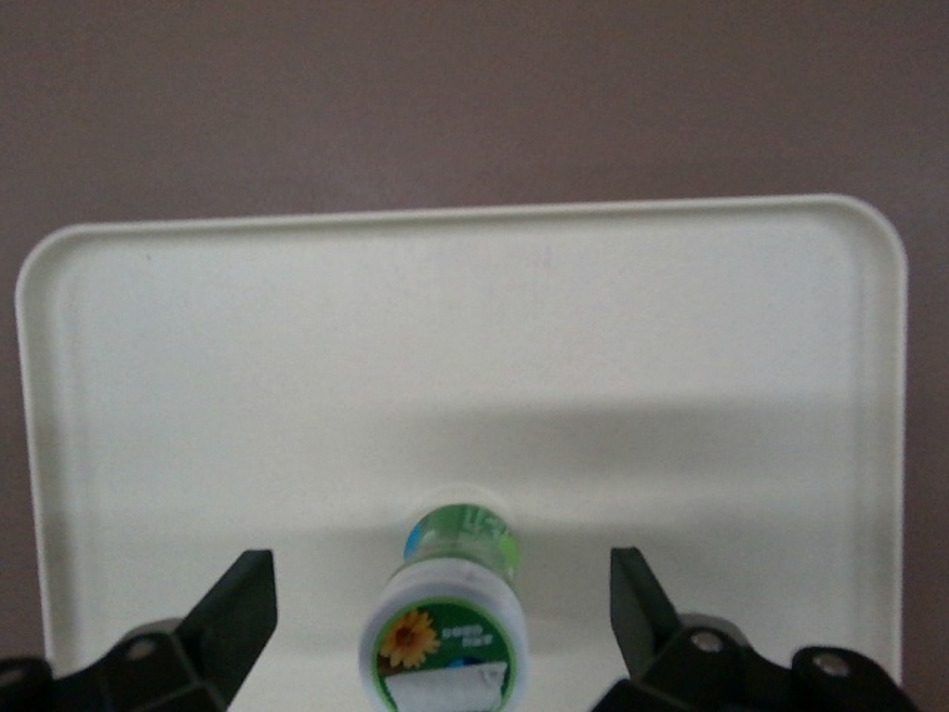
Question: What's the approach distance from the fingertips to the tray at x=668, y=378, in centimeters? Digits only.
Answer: 10.3

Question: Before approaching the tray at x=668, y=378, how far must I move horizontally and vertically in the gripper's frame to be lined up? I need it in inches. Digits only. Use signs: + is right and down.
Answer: [3.6, -1.2]

